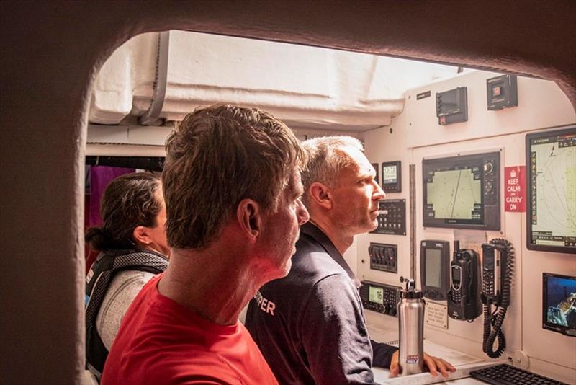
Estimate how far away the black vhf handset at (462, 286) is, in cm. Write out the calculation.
Edge pixels: (458, 240), (458, 320)
Actual span ≈ 38.3 cm
Span in pixels = 320 - 240 = 80 px
Focal length ≈ 540 px
Depth = focal length * actual span / span in pixels = 540 * 38.3 / 80 = 258.5 cm
